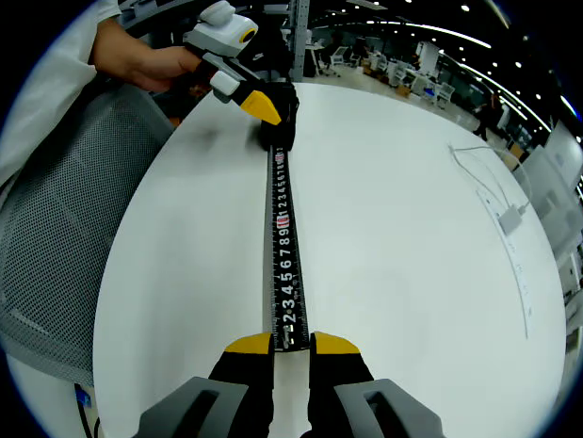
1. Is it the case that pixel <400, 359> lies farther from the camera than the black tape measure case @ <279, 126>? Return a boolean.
false
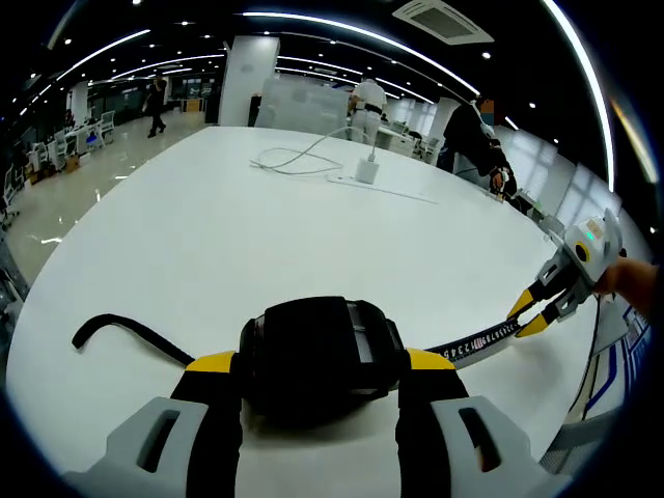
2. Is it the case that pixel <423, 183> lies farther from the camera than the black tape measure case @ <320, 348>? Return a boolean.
true
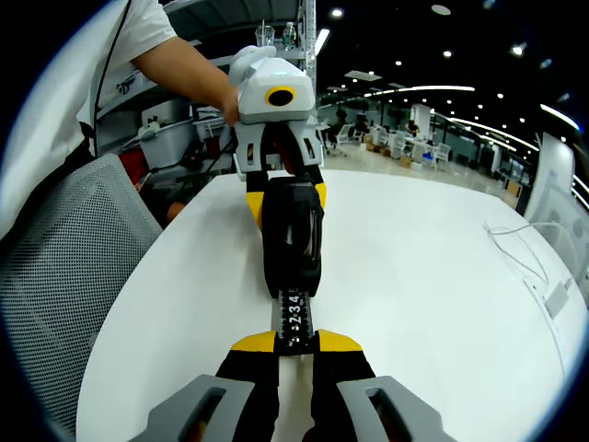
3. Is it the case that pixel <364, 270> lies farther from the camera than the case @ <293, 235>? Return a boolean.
true
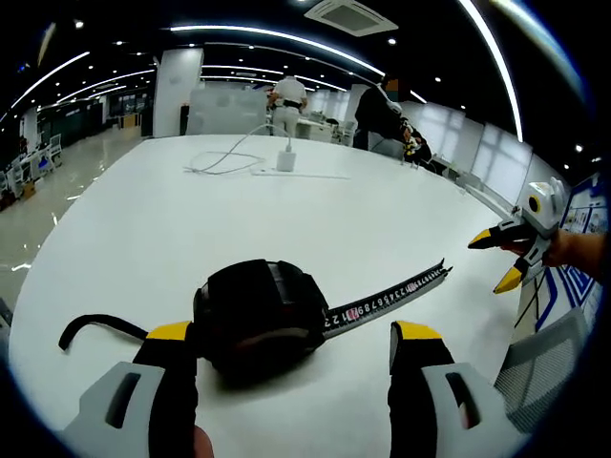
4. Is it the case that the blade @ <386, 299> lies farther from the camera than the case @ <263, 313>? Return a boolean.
true
